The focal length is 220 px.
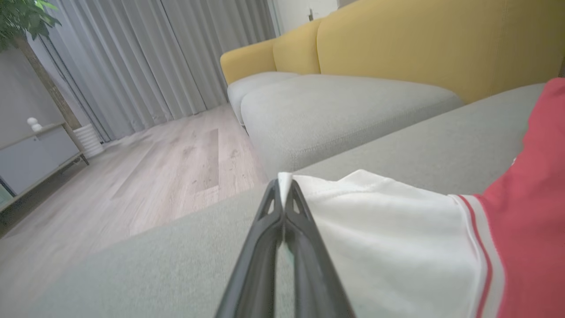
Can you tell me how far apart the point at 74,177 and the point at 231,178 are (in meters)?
1.883

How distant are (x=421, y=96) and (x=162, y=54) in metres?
3.356

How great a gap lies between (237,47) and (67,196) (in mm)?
2655

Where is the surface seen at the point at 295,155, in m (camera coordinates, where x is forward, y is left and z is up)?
(0.514, -0.031, 0.030)

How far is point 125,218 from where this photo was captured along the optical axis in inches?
42.82

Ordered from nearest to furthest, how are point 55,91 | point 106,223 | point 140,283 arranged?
point 140,283
point 106,223
point 55,91

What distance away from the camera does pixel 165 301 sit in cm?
19.4

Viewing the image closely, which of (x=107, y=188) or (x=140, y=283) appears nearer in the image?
(x=140, y=283)

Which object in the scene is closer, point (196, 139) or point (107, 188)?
point (107, 188)

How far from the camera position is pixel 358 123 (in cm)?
53.0

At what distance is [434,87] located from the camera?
0.628m

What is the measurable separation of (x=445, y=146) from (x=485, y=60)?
1.557ft

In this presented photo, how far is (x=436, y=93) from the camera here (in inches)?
22.87

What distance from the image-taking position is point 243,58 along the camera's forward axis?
2385 mm

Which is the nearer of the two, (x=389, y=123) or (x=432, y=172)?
(x=432, y=172)

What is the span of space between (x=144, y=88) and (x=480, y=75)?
362.8 cm

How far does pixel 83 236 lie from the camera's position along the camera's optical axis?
1041 mm

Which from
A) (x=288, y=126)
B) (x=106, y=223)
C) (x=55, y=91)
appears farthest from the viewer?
(x=55, y=91)

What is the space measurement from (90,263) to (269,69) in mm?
2530

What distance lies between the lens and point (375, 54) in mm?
906

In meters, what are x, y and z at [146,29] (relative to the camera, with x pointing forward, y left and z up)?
(2.730, 1.780, 1.818)

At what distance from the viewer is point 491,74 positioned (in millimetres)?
542

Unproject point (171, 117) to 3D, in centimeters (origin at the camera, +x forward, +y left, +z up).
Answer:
(324.3, 168.8, 77.1)
